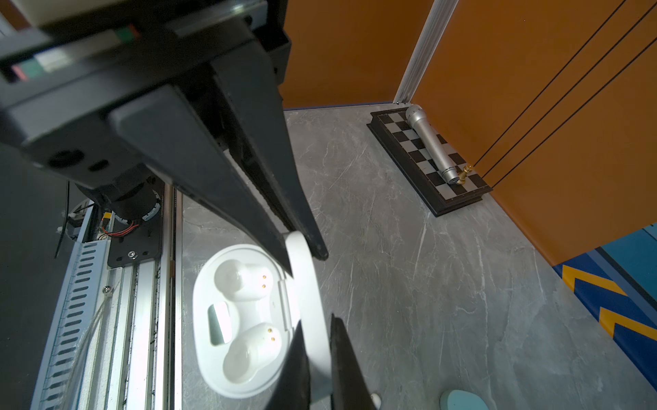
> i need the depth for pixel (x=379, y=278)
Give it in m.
About 0.412 meters
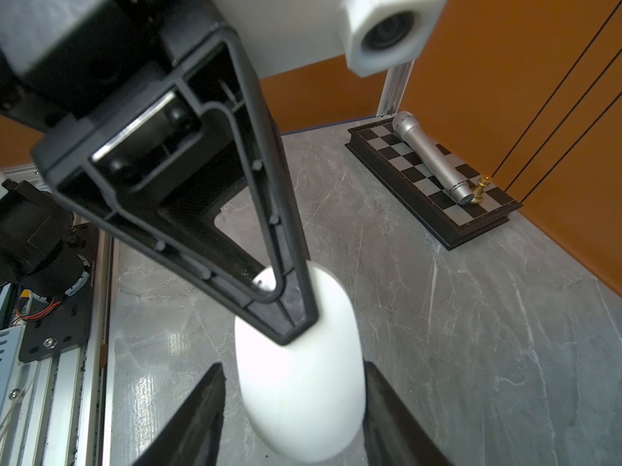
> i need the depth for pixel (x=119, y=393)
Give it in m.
About 0.288 meters
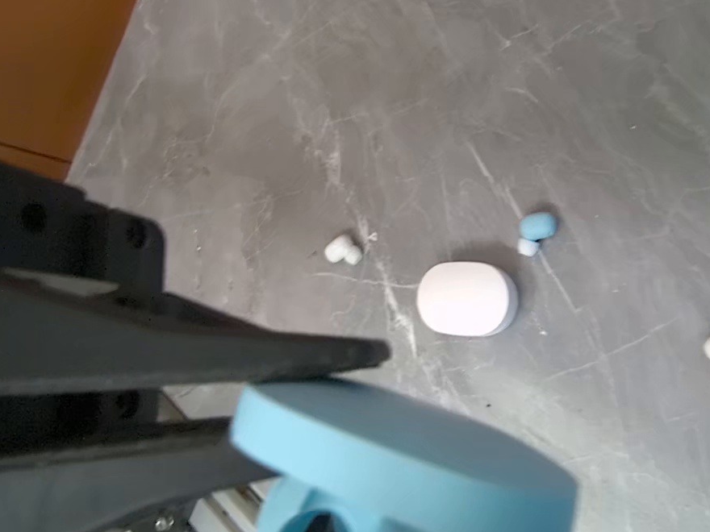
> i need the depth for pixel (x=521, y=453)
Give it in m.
About 0.090 meters
